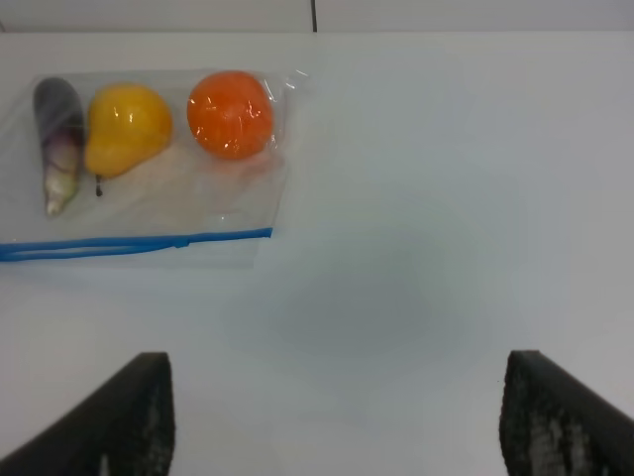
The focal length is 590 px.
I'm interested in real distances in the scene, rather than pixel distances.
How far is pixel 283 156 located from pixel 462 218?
0.141 meters

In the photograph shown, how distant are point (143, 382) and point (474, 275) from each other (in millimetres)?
309

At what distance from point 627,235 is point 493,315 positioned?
4.55 inches

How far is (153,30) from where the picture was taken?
56.2 cm

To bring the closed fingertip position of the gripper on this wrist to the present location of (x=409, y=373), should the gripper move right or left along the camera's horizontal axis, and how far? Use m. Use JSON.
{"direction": "right", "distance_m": 0.049}

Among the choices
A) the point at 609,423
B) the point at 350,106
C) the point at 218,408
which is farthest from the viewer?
the point at 350,106

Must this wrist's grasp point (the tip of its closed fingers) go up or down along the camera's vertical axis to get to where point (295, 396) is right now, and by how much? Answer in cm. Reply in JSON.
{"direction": "down", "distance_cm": 5.6}

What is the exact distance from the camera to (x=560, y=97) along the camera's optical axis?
48.5cm

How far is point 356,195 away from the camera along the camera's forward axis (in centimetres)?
42.8

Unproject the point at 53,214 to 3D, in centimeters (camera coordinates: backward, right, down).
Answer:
(-42.1, -18.2, -1.9)

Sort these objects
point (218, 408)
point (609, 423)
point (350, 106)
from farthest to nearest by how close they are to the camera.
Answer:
point (350, 106)
point (218, 408)
point (609, 423)

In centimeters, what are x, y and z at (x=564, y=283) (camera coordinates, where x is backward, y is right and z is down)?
(-37.7, 15.6, 2.6)

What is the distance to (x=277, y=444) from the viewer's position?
1.040ft

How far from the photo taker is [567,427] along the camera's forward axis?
9.2 cm

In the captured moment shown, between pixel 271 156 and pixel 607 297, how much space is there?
0.819 ft

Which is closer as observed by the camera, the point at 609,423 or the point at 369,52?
the point at 609,423

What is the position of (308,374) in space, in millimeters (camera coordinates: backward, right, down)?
(-342, -3, 76)

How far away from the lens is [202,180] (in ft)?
1.444

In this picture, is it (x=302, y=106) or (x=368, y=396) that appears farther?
(x=302, y=106)

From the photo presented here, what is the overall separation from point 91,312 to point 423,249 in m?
0.216

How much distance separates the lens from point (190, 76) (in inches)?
20.31

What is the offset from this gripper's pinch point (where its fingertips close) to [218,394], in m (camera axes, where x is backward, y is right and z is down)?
(-0.218, -0.059, 0.055)

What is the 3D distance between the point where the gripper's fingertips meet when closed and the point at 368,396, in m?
0.221

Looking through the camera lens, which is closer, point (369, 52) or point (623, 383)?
point (623, 383)

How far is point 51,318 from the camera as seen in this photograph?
374 mm

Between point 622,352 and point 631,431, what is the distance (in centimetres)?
29.3

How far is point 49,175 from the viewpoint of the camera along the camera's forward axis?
1.387 ft
